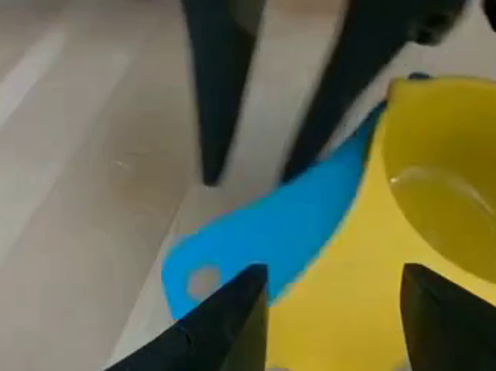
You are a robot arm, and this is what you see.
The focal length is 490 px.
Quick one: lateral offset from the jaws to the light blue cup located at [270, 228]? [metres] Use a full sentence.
Relative to the jaws, the side-to-side position of the light blue cup located at [270, 228] is 0.015 m to the left.
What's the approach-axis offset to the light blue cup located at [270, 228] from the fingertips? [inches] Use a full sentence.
In the gripper's forward direction, the gap from the tips to the light blue cup located at [270, 228] measures 1.2 in.
